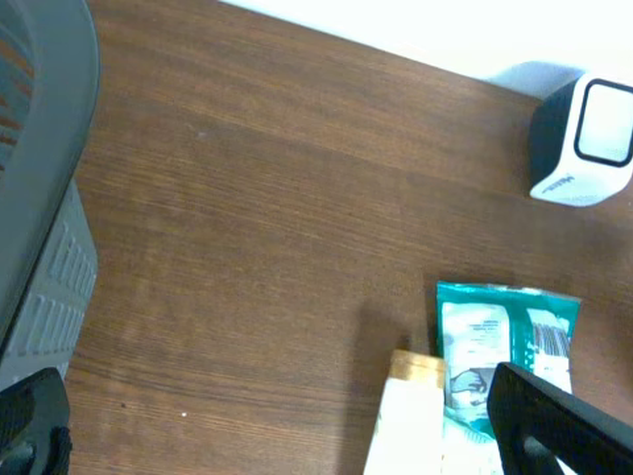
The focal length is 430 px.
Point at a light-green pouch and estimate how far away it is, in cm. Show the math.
Pixel: (504, 323)
Endpoints: (441, 355), (569, 367)
Apparent size = √((569 - 441)² + (367 - 355)²) = 129 px
Real size ≈ 11.5 cm
Distance = focal length × real size / apparent size = 430 × 11.5 / 129 = 38.3 cm
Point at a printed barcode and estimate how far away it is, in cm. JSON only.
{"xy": [550, 335], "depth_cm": 40.6}
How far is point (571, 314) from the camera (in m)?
0.424
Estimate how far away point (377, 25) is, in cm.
48.1
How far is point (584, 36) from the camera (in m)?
0.435
